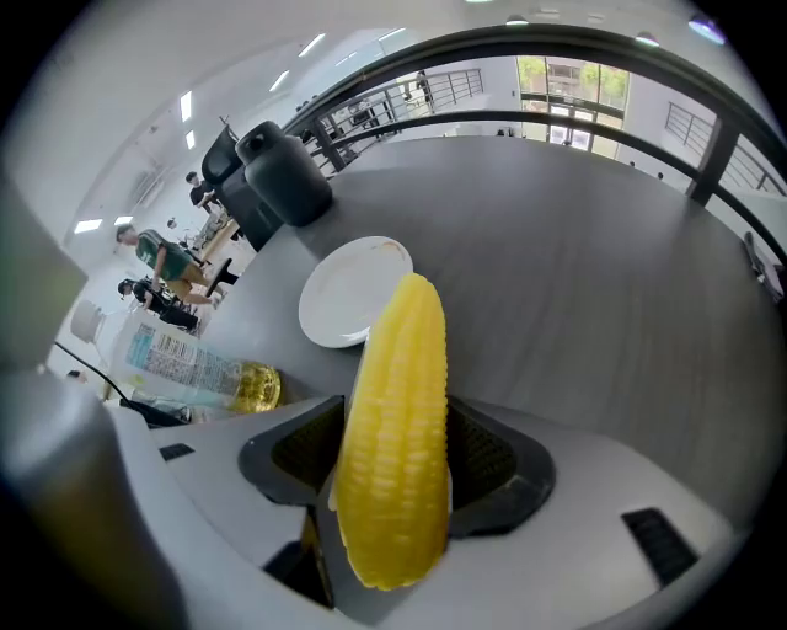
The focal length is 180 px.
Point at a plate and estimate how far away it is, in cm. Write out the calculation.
Position in the image: (373, 276)
Edges: (315, 341), (385, 237)
Size in pixels = sqrt((385 - 315)^2 + (341 - 237)^2) = 125 px
Real size ≈ 15.0 cm
Distance from the camera = focal length * real size / size in pixels = 180 * 15.0 / 125 = 21.6 cm
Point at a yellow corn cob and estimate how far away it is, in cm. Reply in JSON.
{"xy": [391, 471], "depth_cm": 5.6}
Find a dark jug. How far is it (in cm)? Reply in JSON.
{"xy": [283, 174], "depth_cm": 27.6}
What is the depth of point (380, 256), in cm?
21.7
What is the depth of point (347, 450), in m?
0.063
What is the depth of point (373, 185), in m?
0.344
